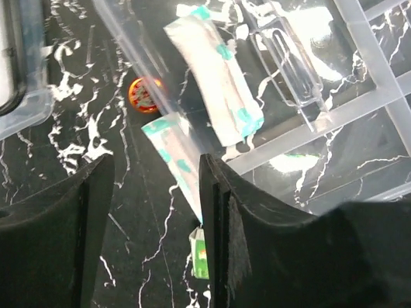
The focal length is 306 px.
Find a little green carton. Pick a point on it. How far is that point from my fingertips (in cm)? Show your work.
Where the fingertips would meet: at (156, 159), depth ≈ 14.9 cm
Little green carton: at (198, 255), depth ≈ 21.5 cm
Forward = object depth − fingertip depth = 21.5 − 14.9 = 6.6 cm
Right of the fingertips ≈ 2.6 cm
Down from the fingertips ≈ 7.6 cm
Total distance = √(forward² + right² + down²) = √(6.6² + 2.6² + 7.6²) = 10.4 cm
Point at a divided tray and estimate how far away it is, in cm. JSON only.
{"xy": [358, 52], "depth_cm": 18.3}
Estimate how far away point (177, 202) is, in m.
0.230
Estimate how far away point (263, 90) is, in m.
0.198
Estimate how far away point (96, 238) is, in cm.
10.9
